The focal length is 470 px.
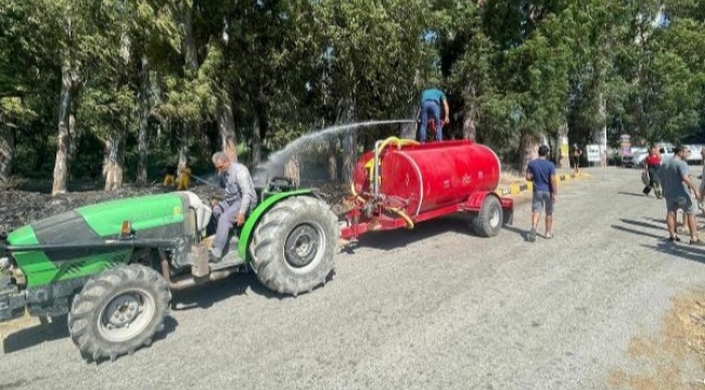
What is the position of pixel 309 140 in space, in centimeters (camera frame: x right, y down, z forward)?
(-133, -170, 1453)

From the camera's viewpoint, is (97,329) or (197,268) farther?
(197,268)

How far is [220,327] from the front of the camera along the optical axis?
473 centimetres

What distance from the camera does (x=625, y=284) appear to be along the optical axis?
5809mm

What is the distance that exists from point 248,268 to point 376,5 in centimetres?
690

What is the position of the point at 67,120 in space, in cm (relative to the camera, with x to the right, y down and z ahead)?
(-812, -212, 1335)

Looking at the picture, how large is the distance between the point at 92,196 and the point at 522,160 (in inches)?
599

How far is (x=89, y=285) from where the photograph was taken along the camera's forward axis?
158 inches

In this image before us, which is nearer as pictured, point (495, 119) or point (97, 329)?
point (97, 329)

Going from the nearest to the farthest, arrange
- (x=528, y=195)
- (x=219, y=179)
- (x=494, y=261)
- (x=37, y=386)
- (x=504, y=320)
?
(x=37, y=386) < (x=504, y=320) < (x=219, y=179) < (x=494, y=261) < (x=528, y=195)

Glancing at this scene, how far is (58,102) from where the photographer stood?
1516 cm

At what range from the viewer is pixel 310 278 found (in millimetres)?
5602

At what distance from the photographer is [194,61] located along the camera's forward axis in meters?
11.1

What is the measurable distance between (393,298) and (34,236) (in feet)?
11.8

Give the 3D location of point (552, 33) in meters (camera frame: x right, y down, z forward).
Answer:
(5.89, -4.77, 13.78)

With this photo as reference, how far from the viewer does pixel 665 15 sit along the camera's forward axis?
100ft

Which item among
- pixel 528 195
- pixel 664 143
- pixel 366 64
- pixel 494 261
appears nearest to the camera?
pixel 494 261

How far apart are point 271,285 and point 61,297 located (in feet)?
6.64

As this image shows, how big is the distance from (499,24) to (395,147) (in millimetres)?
9455

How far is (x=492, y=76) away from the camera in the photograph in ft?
49.0

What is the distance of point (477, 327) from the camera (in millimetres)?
4637

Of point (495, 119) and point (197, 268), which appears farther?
point (495, 119)

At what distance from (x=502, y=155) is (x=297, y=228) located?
1903cm
